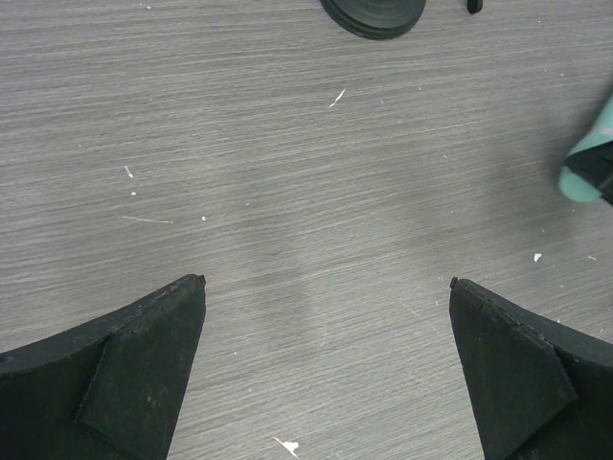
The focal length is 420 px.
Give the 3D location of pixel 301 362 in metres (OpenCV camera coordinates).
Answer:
(-0.004, 0.105, 0.327)

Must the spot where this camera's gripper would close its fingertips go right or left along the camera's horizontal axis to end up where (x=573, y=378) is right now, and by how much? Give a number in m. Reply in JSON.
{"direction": "right", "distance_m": 0.040}

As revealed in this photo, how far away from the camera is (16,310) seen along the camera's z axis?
300mm

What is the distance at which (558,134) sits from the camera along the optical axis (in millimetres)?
410

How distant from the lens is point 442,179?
14.84 inches

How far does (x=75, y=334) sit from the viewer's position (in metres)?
0.093

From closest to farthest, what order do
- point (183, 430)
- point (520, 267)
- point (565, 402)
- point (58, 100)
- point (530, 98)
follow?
1. point (565, 402)
2. point (183, 430)
3. point (58, 100)
4. point (520, 267)
5. point (530, 98)

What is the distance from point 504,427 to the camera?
99 mm

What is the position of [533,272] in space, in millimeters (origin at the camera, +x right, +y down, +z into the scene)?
(216, 40, 377)

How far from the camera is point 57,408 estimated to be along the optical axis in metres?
0.073

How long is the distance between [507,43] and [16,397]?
487 millimetres

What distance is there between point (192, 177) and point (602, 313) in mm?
404

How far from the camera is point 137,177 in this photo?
1.082 feet

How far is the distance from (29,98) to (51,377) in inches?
12.97

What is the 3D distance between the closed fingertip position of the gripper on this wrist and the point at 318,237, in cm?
19.8

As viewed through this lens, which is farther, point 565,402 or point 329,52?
point 329,52

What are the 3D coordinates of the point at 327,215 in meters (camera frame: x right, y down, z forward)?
(0.018, -0.013, 0.352)

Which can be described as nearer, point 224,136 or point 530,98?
point 224,136

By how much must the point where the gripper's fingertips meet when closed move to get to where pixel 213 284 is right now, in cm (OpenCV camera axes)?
(-7.9, 2.3, 17.7)

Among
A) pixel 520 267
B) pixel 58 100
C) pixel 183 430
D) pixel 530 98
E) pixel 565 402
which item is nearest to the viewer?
pixel 565 402

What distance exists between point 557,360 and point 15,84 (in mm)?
391

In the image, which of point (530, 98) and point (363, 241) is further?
point (530, 98)

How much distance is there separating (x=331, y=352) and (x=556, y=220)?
0.258 metres

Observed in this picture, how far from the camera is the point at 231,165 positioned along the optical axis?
344 millimetres

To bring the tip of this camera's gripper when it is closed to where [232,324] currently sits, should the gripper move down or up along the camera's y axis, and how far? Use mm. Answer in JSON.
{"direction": "down", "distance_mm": 54}

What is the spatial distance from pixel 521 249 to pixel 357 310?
17.3cm

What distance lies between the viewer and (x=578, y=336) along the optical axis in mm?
85
